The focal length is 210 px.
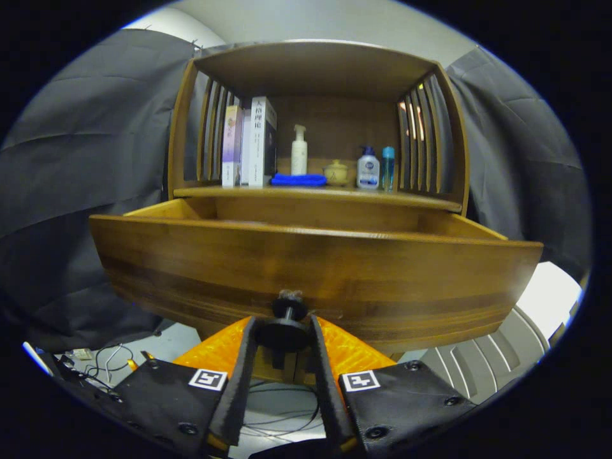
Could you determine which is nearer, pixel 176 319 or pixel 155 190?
pixel 176 319

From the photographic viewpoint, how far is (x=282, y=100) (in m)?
0.575

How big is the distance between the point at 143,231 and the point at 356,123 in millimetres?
660

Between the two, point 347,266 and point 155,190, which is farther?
point 155,190

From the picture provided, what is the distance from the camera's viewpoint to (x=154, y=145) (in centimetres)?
70.6

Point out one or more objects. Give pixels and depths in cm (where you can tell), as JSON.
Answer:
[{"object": "white pump bottle", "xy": [299, 152], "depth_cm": 52.4}, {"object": "dark round knob", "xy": [285, 322]}, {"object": "folded blue cloth", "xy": [298, 180], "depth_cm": 48.8}, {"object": "small tan lidded jar", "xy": [336, 173], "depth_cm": 54.1}, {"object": "blue-capped pump bottle", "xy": [367, 169], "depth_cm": 53.1}]

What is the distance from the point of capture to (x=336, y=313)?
15.4cm

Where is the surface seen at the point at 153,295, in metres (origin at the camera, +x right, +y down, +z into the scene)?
(-0.166, 0.082, 0.174)

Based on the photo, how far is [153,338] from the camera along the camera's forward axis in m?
0.677

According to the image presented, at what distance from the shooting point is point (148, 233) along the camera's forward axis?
5.96 inches

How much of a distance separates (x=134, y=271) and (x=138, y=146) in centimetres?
88.3

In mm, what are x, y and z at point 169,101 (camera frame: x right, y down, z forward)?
(-698, -802, 720)

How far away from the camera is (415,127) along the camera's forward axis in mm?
439

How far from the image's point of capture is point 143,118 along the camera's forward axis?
626 mm

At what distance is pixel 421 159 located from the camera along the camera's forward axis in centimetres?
44.7

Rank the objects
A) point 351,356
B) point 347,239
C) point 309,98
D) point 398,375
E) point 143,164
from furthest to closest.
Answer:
point 143,164 > point 309,98 > point 347,239 > point 351,356 > point 398,375

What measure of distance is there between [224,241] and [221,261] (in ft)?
0.064

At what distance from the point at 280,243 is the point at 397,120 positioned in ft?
2.211
